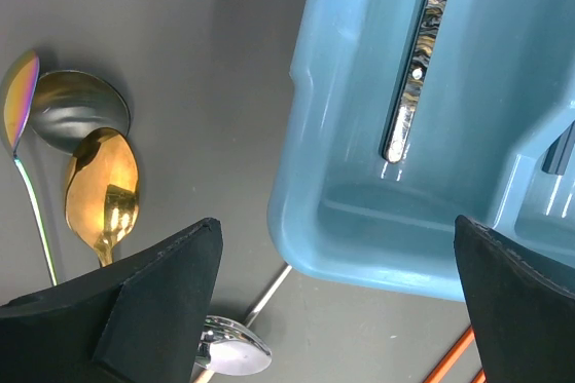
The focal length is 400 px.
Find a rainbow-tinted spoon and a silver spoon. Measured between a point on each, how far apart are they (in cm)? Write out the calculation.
Rainbow-tinted spoon: pixel (21, 77), depth ~ 19.9 cm
Silver spoon: pixel (75, 103), depth ~ 20.5 cm
Difference in the image plane ~ 2.6 cm
Depth difference = 20.5 - 19.9 = 0.6 cm
Distance = sqrt(difference in the image plane**2 + depth difference**2) = sqrt(2.6**2 + 0.6**2) = 2.7 cm
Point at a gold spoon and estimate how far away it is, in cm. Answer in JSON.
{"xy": [103, 169], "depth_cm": 22.8}
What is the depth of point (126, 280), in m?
0.087
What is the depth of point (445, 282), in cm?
18.7
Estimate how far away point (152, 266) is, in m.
0.096
